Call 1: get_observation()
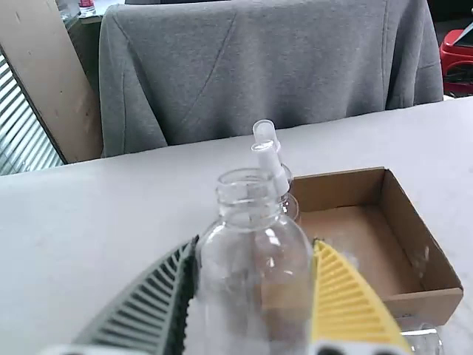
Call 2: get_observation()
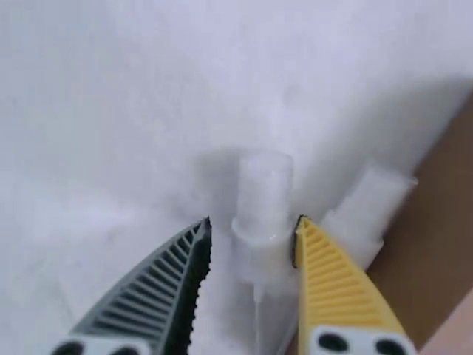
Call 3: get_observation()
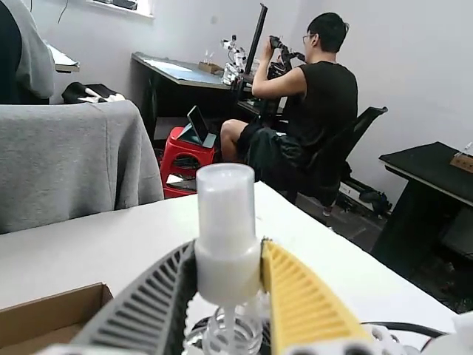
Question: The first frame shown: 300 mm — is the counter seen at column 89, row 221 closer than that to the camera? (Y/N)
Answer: N

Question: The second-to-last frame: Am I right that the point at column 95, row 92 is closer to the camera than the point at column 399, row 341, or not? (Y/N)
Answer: N

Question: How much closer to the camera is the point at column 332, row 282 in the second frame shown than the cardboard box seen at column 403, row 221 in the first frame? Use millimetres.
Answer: 247

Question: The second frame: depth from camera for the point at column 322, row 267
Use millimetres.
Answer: 101

